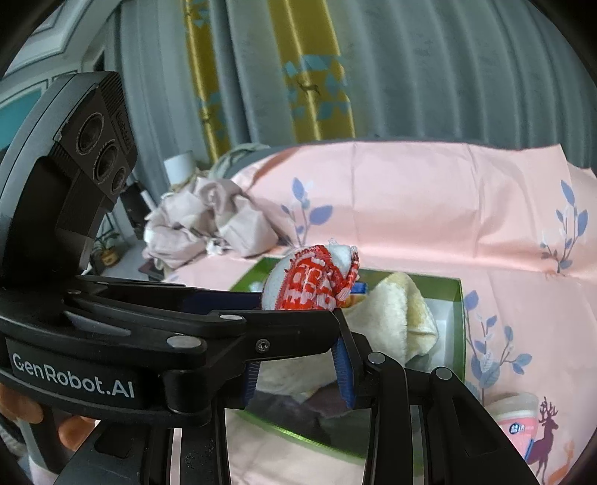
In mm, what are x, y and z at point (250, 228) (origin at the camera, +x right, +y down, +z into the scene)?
(-90, -53, 448)

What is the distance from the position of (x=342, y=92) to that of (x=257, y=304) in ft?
2.84

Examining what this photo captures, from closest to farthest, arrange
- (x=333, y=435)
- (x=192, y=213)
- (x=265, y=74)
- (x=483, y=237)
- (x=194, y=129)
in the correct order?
1. (x=333, y=435)
2. (x=483, y=237)
3. (x=192, y=213)
4. (x=265, y=74)
5. (x=194, y=129)

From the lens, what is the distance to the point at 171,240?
0.46 meters

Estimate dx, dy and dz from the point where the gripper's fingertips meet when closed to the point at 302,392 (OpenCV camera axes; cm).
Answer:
(0.3, 6.2, 1.6)

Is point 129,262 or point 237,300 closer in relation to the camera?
point 237,300

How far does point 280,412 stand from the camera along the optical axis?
6.34 inches

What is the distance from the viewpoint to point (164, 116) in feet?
3.17

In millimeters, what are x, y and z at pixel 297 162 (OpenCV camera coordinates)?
(4, -202, 469)

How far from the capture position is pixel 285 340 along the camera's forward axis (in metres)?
0.07

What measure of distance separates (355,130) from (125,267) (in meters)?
1.92

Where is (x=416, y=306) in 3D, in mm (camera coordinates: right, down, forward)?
(107, 46, 183)

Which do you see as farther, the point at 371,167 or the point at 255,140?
the point at 255,140

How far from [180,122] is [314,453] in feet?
4.47

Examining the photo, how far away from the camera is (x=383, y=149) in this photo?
39.1 cm

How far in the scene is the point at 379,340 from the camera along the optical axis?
14.8 centimetres

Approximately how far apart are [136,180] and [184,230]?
34.12 inches

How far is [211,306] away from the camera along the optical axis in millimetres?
117

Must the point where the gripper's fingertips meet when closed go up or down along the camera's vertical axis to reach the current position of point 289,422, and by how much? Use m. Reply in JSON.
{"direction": "down", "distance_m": 0.101}

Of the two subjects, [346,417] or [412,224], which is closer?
[346,417]

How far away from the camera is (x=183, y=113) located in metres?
0.94

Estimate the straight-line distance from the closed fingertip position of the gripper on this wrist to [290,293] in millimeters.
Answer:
29

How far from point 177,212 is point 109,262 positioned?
182.6 centimetres

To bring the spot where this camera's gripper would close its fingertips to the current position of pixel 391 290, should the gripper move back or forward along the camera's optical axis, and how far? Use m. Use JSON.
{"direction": "forward", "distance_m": 0.039}

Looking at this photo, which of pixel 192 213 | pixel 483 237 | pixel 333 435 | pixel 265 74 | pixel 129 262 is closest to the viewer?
pixel 333 435

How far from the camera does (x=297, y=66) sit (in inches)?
24.67

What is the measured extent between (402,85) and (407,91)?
29mm
